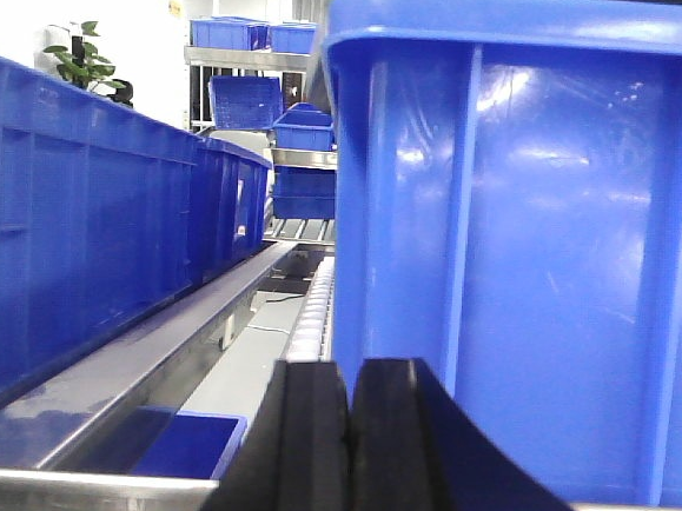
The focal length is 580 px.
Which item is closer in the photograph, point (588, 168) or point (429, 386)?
point (429, 386)

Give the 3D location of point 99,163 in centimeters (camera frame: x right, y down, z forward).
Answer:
(-15.5, -5.9, 37.5)

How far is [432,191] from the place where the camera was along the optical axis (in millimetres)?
192

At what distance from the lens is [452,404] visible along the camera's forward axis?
0.10 m

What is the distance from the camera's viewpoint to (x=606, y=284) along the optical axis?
0.20m

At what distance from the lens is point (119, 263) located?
1.400ft

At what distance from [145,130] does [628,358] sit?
1.210 ft

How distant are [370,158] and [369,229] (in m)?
0.02

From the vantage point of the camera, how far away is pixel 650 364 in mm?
200

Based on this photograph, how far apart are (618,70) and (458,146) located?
0.180 ft

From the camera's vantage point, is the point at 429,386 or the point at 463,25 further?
the point at 463,25

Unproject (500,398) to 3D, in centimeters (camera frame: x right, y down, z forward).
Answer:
(5.6, 5.1, 20.8)

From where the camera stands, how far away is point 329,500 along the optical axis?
7.4 centimetres

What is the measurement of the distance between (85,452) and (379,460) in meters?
0.22

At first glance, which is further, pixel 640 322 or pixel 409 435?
pixel 640 322

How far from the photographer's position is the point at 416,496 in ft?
0.24

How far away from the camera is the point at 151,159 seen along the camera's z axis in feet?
1.54

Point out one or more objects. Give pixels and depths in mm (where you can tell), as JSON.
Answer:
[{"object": "roller track", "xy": [315, 302]}, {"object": "blue bin", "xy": [543, 247], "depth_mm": 195}]
